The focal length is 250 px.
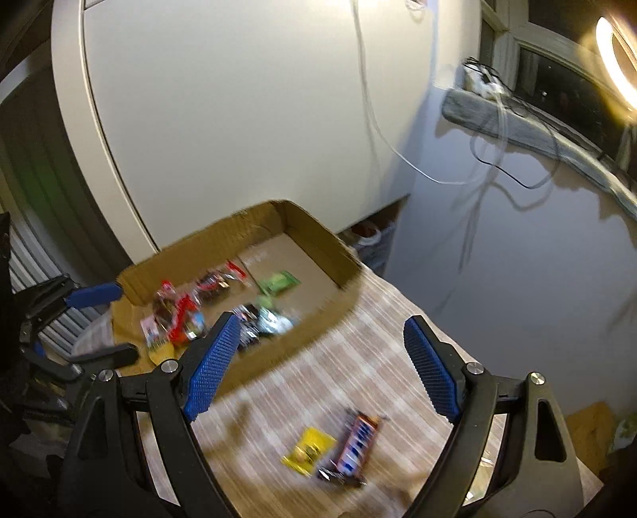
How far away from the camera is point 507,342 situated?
53.9 cm

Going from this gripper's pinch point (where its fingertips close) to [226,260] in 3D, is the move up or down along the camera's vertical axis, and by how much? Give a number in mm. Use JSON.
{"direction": "up", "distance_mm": 25}

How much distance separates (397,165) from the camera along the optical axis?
1.784ft

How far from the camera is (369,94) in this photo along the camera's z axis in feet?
1.199

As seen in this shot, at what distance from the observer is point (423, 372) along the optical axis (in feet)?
0.279

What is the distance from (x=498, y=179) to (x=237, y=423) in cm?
62.3

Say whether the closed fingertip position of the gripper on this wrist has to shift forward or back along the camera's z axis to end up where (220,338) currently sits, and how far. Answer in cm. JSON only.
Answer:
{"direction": "back", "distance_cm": 3.9}

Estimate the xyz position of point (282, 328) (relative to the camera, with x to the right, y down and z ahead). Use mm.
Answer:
(-38, 78, 239)

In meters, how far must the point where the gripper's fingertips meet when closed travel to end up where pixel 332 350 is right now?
0.127

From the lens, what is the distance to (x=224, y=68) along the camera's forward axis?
213mm

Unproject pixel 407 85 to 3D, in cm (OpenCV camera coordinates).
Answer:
(18.3, -34.6, 40.1)

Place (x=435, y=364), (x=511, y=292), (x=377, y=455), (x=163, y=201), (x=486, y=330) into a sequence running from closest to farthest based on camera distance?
(x=435, y=364), (x=377, y=455), (x=163, y=201), (x=511, y=292), (x=486, y=330)

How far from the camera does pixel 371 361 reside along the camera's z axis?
226 mm

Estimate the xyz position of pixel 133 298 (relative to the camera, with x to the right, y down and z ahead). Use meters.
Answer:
(-0.242, 0.060, 0.248)

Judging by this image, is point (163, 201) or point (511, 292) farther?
point (511, 292)

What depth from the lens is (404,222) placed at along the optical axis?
0.740 metres

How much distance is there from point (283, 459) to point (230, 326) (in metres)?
0.158

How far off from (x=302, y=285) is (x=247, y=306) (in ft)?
0.230

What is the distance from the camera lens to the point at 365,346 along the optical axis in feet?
0.785

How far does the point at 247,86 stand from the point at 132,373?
348 millimetres

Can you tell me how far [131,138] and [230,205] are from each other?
7.05 inches

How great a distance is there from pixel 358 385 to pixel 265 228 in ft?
0.764

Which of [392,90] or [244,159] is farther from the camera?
[392,90]

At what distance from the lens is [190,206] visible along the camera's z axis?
299 millimetres

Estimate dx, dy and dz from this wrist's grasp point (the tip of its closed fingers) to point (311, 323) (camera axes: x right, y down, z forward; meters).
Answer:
(-0.008, 0.026, 0.081)

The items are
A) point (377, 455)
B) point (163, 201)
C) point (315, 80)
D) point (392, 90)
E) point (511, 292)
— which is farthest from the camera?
point (511, 292)
